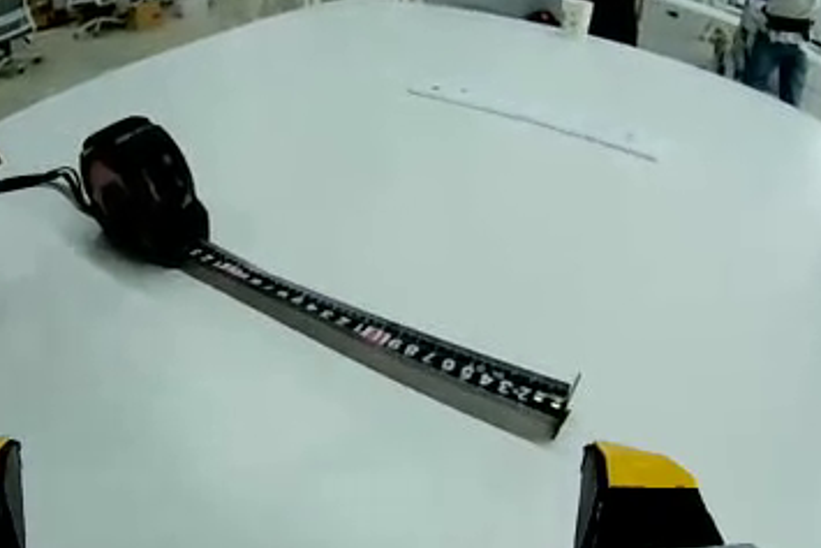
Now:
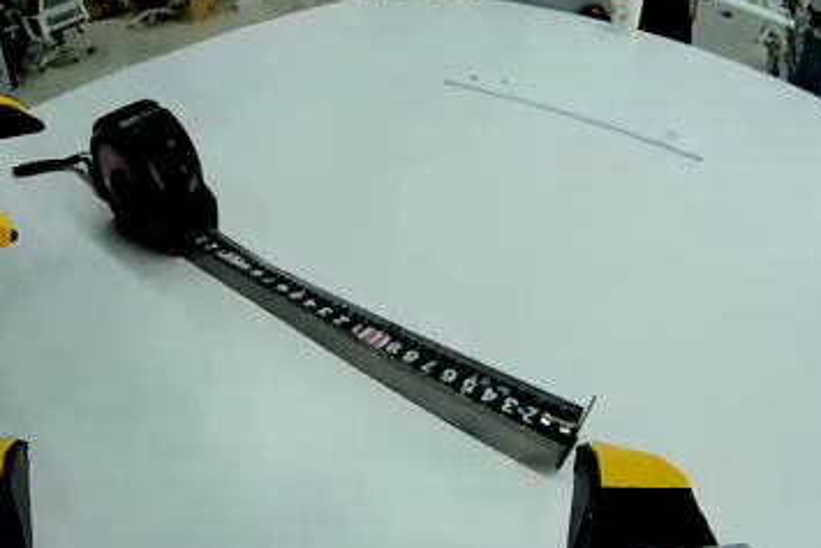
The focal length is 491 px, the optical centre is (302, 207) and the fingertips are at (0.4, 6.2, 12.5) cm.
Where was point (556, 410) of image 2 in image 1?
[547, 388]
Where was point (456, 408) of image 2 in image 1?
[456, 393]
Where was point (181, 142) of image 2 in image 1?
[176, 157]
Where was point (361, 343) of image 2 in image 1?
[364, 341]
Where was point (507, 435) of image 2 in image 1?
[504, 413]
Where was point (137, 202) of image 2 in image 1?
[131, 216]
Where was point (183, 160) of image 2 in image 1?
[179, 175]
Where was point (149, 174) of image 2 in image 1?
[146, 188]
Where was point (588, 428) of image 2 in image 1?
[577, 405]
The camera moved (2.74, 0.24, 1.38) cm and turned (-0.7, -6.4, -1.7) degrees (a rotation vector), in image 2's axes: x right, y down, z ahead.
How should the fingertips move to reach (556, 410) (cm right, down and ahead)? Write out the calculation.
Match in image 1: (547, 388)
Lens distortion: large, but it mostly cancels out here
Corrected for the turn = (547, 388) rotated by (0.7, 6.4, 1.7) degrees = (613, 401)
Shift in x = 613 − 556 = 57 px
Pixels from centre = 613 − 302 = 311 px
Depth = (focal length × move right − pixels from centre × move ahead) ÷ shift = (491 × 2.74 − 311 × 1.38) ÷ 57 = (1345.34 − 429.18) ÷ 57 = 916.16 ÷ 57 = 16.1 cm
Right of the camera ≈ 9.9 cm
Down from the camera ≈ 8.0 cm
Offset = (right, down, depth) − fingertips = (9.9, 8.0, 16.1) − (0.4, 6.2, 12.5) = (9.5, 1.8, 3.6) cm
Between the fingers? no
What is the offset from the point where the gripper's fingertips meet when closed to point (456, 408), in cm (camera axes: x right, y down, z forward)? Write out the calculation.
Match in image 1: (456, 393)
Lens distortion: large, but it mostly cancels out here
Corrected for the turn = (456, 393) rotated by (0.7, 6.4, 1.7) degrees = (512, 399)
Shift in x = 512 − 456 = 56 px
Pixels from centre = 512 − 302 = 210 px
Depth = (focal length × move right − pixels from centre × move ahead) ÷ shift = (491 × 2.74 − 210 × 1.38) ÷ 56 = (1345.34 − 289.8) ÷ 56 = 1055.54 ÷ 56 = 18.8 cm
Right of the camera ≈ 6.5 cm
Down from the camera ≈ 8.5 cm
Offset = (right, down, depth) − fingertips = (6.5, 8.5, 18.8) − (0.4, 6.2, 12.5) = (6.1, 2.3, 6.3) cm
Between the fingers? no
